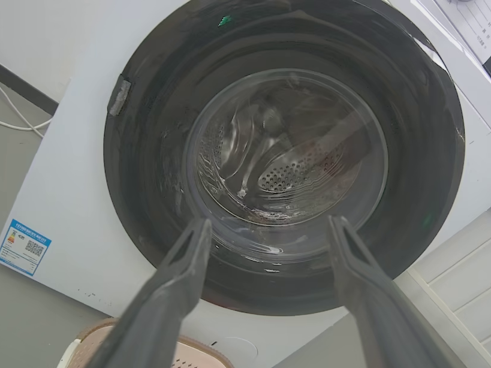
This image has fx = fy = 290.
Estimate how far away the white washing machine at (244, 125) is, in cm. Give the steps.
Real size ≈ 62.1 cm
Opposite edges: (84, 53), (464, 225)
Size in the image = √((464 - 84)² + (225 - 53)²) = 417 px
Depth = focal length · real size / size in the image = 290 · 62.1 / 417 = 43.2 cm
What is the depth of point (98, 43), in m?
0.352
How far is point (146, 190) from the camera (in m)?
0.421
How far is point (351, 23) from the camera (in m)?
0.324
